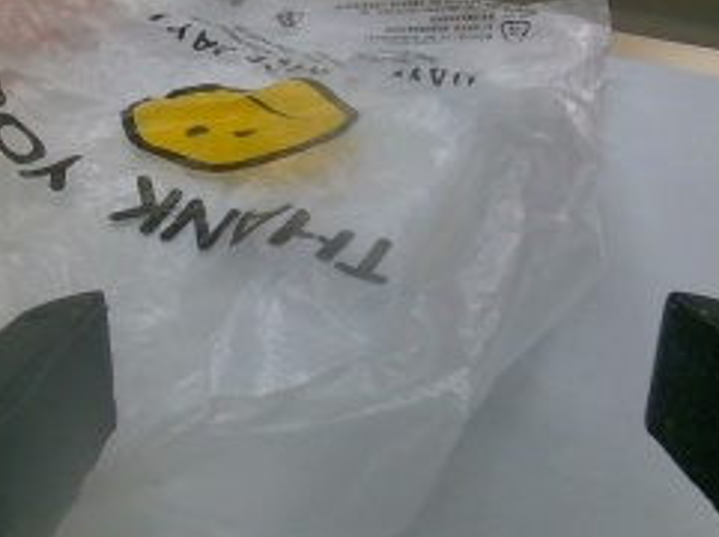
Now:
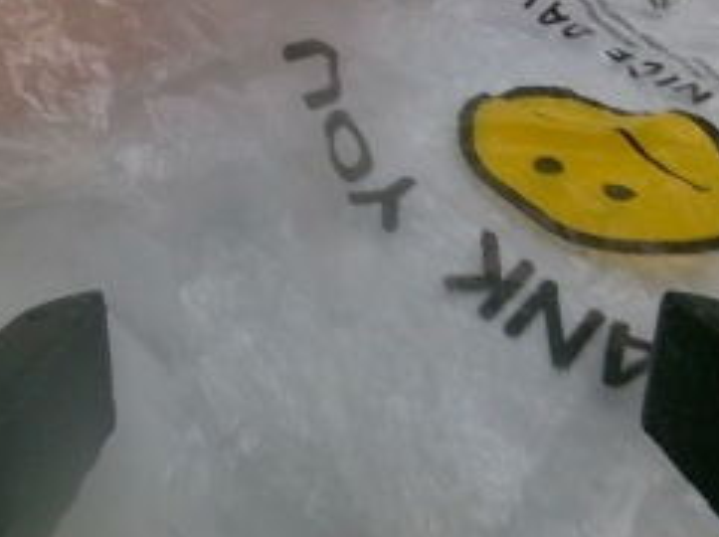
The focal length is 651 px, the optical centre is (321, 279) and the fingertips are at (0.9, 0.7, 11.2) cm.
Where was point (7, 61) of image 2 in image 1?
out of view
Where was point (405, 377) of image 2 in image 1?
[76, 283]
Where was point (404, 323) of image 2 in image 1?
[73, 248]
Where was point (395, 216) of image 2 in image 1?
[62, 179]
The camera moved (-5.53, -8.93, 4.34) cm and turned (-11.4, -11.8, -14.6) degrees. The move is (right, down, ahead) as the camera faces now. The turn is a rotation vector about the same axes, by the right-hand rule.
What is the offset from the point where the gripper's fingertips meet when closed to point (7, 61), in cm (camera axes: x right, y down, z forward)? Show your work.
In image 1: out of view, so can't triangulate
Estimated depth ≈ 24.1 cm
Right of the camera ≈ -11.7 cm
Down from the camera ≈ -8.2 cm
Offset = (right, down, depth) − fingertips = (-11.7, -8.2, 24.1) − (0.9, 0.7, 11.2) = (-12.6, -8.9, 12.9) cm
Between the fingers? no
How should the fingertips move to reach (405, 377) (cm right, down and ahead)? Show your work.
In image 1: (76, 283)
Lens distortion: small
Without the rotation = (76, 283) rotated by (11.4, 11.8, 14.6) degrees = (237, 112)
Disparity in y = 112 − 377 = -265 px
Pixels from centre = 112 − 279 = -167 px
Depth = (focal length × move down − pixels from centre × move ahead) ÷ disparity = (651 × (-8.93) − (-167) × 4.34) ÷ (-265) = (-5813.43 − (-724.78)) ÷ (-265) = -5088.65 ÷ (-265) = 19.2 cm
Right of the camera = (x − centre x) × depth ÷ focal length = (405 − 321) × 19.2 ÷ 651 = 2.5 cm
Down from the camera = (y − centre y) × depth ÷ focal length = (377 − 279) × 19.2 ÷ 651 = 2.9 cm
Offset = (right, down, depth) − fingertips = (2.5, 2.9, 19.2) − (0.9, 0.7, 11.2) = (1.6, 2.2, 8.0) cm
Between the fingers? no
